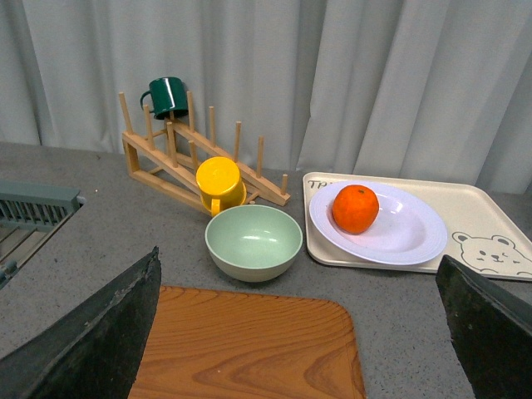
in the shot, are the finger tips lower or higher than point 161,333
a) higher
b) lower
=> a)
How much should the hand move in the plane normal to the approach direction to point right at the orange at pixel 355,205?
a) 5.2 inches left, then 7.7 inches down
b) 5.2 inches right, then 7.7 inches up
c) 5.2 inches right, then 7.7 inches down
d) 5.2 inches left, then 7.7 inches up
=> c)
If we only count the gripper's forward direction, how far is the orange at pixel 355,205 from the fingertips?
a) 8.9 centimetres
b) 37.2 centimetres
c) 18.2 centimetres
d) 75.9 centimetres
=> b)
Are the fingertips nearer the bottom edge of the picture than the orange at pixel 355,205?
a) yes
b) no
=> a)
